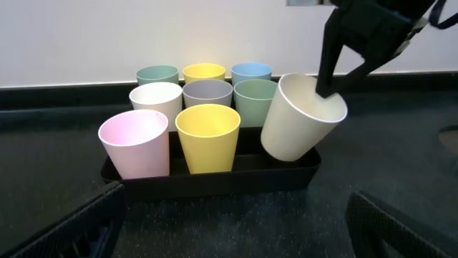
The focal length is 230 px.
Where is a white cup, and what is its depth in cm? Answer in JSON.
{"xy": [301, 117], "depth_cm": 22.3}
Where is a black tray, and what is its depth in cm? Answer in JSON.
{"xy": [215, 181], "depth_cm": 27.0}
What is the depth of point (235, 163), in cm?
33.3
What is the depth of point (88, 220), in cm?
7.4
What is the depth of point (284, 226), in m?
0.251
